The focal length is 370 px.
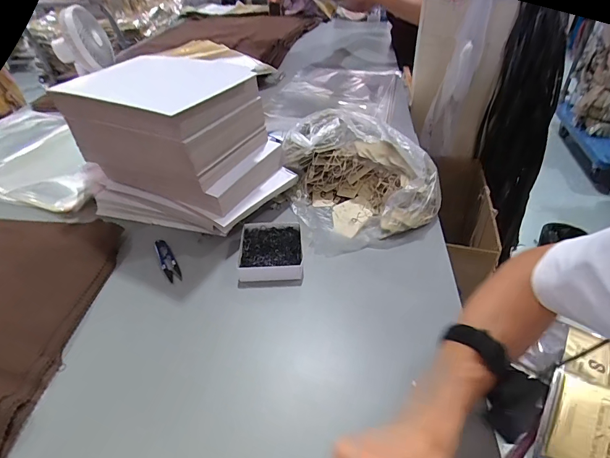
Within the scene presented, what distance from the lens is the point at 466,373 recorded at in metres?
0.335

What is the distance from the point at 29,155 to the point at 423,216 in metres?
0.964

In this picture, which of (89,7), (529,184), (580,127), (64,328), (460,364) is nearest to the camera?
(460,364)

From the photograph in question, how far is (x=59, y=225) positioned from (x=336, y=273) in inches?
19.05

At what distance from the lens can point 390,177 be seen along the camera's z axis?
679 millimetres

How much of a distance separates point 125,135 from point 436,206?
0.529 m

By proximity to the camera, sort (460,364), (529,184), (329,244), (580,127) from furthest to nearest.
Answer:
(580,127) → (529,184) → (329,244) → (460,364)

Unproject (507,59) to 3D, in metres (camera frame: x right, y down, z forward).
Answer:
(0.596, -0.498, 1.097)

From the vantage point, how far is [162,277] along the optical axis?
0.579 metres

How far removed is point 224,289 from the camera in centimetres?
54.9

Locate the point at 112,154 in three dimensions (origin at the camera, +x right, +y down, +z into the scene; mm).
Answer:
(-322, -124, 621)

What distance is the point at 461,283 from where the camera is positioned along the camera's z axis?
2.858ft

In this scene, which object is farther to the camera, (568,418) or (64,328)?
(568,418)

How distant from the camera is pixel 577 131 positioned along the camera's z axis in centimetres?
208.9

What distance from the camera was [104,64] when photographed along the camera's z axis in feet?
3.176

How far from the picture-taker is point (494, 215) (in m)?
0.943

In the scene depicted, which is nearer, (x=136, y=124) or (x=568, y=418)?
(x=136, y=124)

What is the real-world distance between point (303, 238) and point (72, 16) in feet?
2.582

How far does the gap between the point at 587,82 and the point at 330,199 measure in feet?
7.683

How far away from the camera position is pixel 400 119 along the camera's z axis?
1019 mm

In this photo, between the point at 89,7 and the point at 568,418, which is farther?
the point at 89,7

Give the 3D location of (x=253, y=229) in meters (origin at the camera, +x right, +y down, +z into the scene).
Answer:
(-0.086, 0.002, 0.622)

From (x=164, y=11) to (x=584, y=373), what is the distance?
228.8 cm
